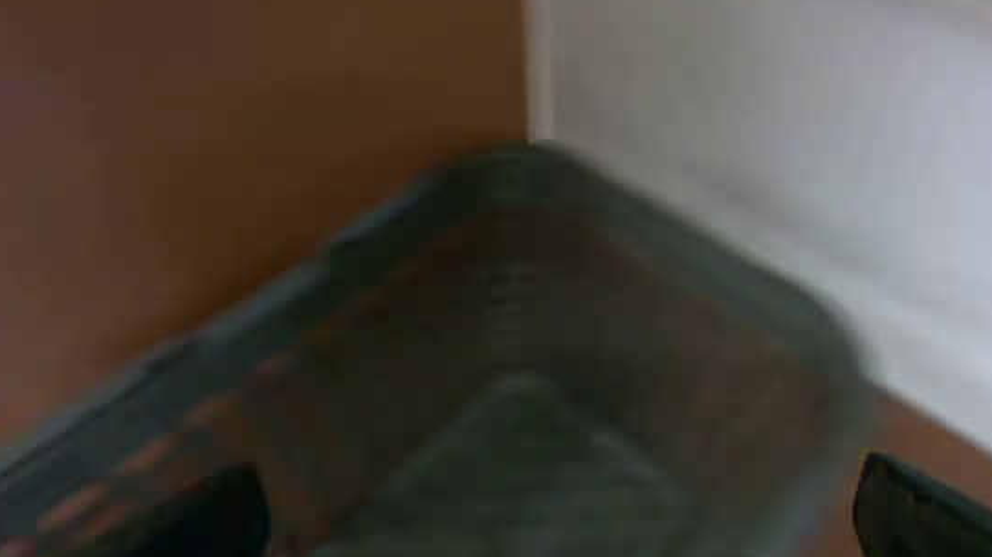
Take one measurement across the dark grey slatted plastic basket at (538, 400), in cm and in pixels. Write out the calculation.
Real span ≈ 44.1 cm
Edge pixels: (123, 376), (859, 376)
Span in pixels = 859 − 123 = 736 px
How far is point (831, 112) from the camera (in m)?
0.519
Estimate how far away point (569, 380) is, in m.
0.585
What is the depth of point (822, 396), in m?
0.322
